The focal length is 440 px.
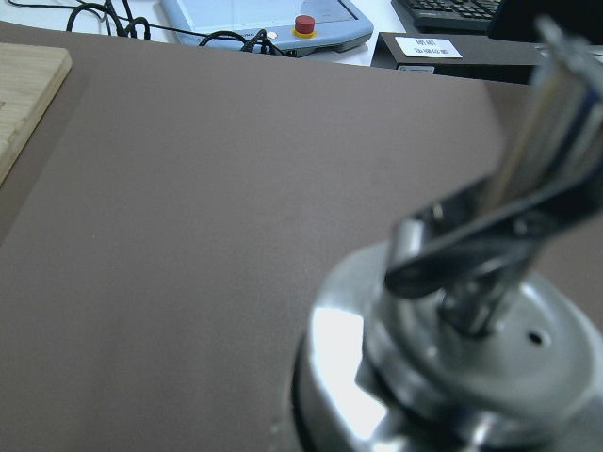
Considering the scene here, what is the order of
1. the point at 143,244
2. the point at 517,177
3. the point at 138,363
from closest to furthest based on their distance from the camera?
the point at 517,177 → the point at 138,363 → the point at 143,244

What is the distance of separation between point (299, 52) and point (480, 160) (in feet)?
1.147

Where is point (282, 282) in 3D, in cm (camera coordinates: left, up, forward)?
(1.3, -3.6, 26.8)

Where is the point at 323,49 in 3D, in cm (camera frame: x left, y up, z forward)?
(-3.1, 25.8, 64.1)

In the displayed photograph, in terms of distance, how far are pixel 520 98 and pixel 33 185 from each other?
444 mm

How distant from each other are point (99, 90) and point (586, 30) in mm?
508

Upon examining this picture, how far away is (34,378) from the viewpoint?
214mm

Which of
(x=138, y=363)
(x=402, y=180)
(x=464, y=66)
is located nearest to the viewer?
(x=138, y=363)

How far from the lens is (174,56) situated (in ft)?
1.368

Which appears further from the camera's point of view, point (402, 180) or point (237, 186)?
point (402, 180)

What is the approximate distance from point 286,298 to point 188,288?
0.058 metres

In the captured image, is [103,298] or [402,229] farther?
[103,298]

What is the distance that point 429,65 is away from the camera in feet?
1.792

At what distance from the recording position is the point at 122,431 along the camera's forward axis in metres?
0.204

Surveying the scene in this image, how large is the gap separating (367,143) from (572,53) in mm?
261

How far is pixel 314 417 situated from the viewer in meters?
0.141

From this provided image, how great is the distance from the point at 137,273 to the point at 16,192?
107mm

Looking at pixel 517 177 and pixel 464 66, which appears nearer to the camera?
pixel 517 177

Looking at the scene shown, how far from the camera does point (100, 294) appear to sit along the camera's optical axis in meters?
0.248

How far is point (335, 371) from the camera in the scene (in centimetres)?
14.0

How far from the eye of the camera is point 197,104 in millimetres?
374

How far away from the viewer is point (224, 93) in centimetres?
38.9

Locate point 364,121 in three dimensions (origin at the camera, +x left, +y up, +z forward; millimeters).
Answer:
(-55, 91, 386)
